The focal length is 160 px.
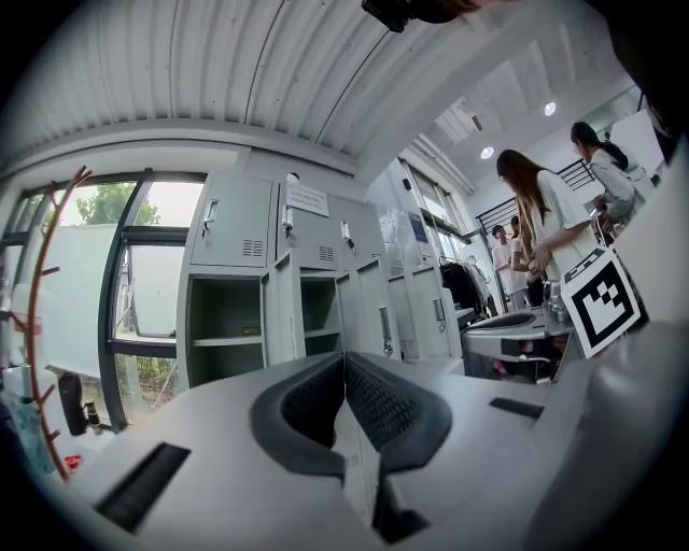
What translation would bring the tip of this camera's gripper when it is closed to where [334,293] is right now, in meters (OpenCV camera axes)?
(-0.055, 0.039, 0.619)

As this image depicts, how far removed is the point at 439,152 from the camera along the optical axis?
3.53m

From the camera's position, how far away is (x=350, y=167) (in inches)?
67.22

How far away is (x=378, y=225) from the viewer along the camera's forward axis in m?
0.96

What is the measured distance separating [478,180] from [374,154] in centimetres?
532.0

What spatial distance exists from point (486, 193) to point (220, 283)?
266.23 inches

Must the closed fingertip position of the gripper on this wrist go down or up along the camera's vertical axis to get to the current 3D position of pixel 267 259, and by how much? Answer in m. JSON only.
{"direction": "up", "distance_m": 0.101}

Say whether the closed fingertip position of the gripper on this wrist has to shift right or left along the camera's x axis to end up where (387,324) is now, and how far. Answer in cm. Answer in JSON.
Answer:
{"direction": "right", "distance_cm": 11.6}

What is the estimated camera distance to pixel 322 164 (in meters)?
1.62

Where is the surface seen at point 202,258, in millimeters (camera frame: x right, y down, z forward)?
(-477, -48, 448)

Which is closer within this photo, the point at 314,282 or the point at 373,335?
the point at 373,335

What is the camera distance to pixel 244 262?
522 millimetres

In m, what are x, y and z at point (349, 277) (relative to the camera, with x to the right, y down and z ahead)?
(0.018, 0.016, 0.625)

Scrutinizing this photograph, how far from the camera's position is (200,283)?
1.620ft

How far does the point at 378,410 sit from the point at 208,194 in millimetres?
815

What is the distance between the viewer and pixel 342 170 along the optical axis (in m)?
1.74

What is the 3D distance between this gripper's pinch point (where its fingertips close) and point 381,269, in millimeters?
393

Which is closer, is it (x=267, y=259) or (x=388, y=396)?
(x=388, y=396)

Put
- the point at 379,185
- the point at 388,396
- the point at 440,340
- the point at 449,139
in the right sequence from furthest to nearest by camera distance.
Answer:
1. the point at 449,139
2. the point at 379,185
3. the point at 440,340
4. the point at 388,396

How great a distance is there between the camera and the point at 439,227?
11.122 ft

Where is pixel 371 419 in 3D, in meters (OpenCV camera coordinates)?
(0.015, 0.083, 0.073)

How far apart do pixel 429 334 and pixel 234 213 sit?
0.97 m

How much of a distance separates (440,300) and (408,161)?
4.53 m

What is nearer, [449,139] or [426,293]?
[426,293]

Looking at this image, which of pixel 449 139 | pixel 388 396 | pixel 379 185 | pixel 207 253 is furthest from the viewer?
pixel 449 139

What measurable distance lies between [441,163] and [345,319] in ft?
17.98

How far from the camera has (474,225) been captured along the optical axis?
4.21 m
